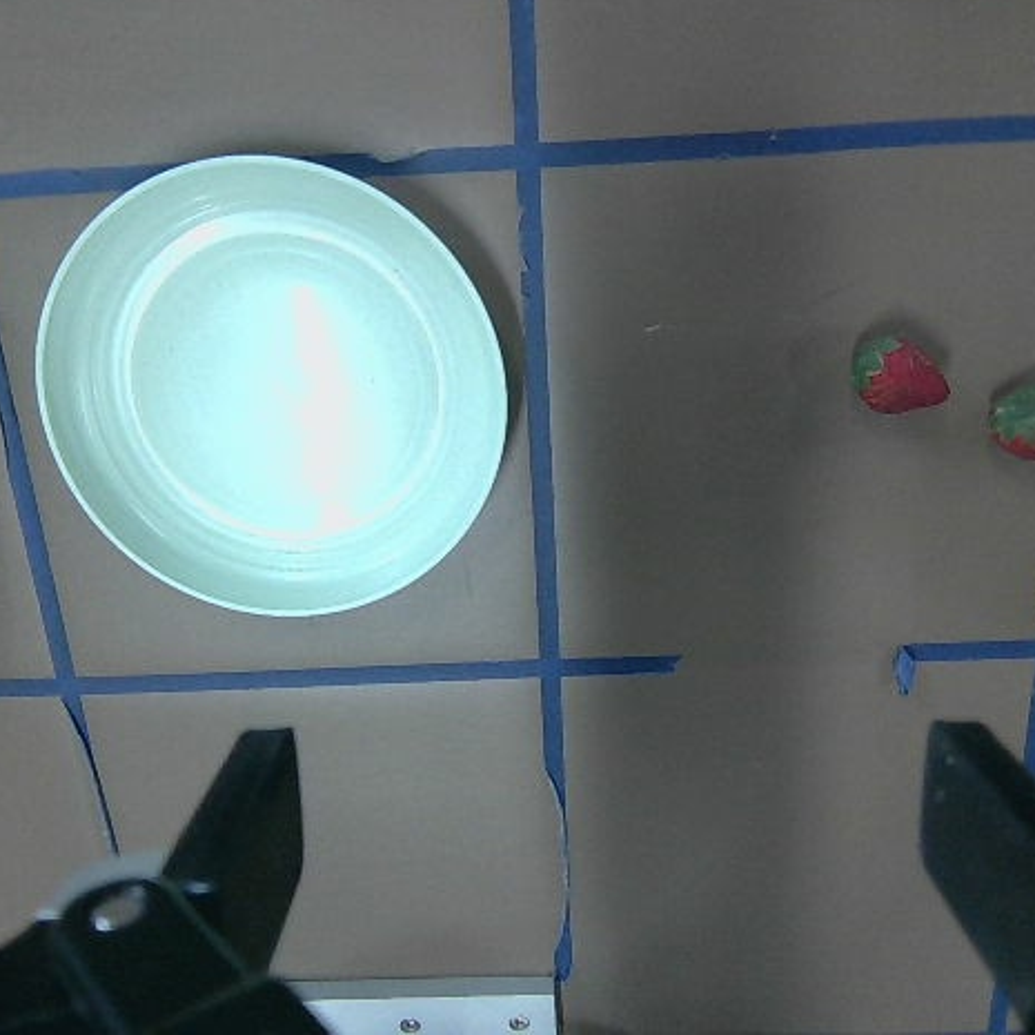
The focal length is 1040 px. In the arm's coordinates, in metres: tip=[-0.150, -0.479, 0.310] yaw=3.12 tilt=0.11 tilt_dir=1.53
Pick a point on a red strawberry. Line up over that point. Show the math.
Red strawberry: pixel (895, 377)
Spot straight below the gripper: (577, 362)
Gap right in the image: about 0.130 m
Gap up in the image: about -0.002 m
Image right, in the arm's axes = (cos(yaw), sin(yaw)) = (cos(3.12), sin(3.12)) = (-1.000, 0.022)
Image up, in the arm's axes = (-sin(yaw), cos(yaw)) = (-0.022, -1.000)
Move = gap right * image right + gap up * image up = 0.130 * (-1.000, 0.022) + (-0.002) * (-0.022, -1.000) = (-0.130, 0.005) m
Target = tip + move = (-0.150, -0.479) + (-0.130, 0.005) = (-0.280, -0.474) m
Length of the move = sqrt((-0.130)^2 + 0.005^2) = 0.130 m
Lined up to begin with (within 0.02 m)? 0.130 >= 0.02, so no
